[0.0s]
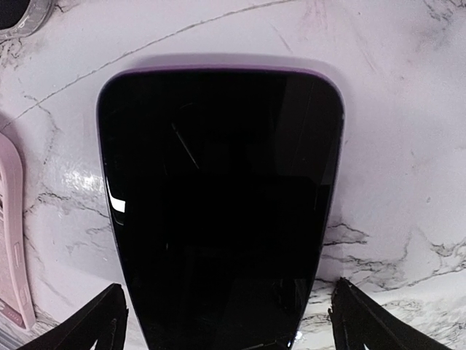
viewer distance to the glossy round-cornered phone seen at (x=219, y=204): 77 mm.
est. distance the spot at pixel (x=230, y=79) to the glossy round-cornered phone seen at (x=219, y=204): 37 mm.
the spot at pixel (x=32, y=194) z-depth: 87 mm.
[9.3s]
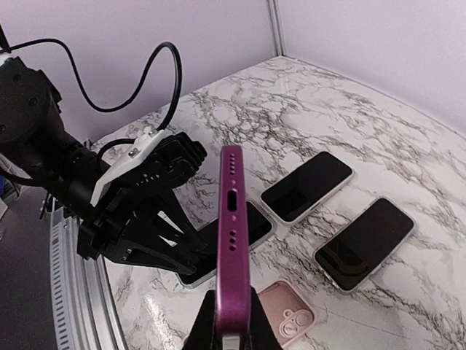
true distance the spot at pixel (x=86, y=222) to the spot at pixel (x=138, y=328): 201 mm.
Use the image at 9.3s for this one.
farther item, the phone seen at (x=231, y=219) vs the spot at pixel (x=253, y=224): The spot at pixel (x=253, y=224).
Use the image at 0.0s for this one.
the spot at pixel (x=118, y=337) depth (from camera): 80 mm.
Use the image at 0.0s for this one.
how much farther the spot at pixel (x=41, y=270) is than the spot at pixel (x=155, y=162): 31 mm.
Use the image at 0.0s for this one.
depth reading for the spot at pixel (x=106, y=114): 69 mm.
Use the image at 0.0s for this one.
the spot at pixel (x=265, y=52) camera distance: 65 mm.
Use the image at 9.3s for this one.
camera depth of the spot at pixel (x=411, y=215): 298 mm.
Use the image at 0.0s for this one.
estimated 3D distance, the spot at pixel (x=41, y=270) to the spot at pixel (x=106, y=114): 102 mm.
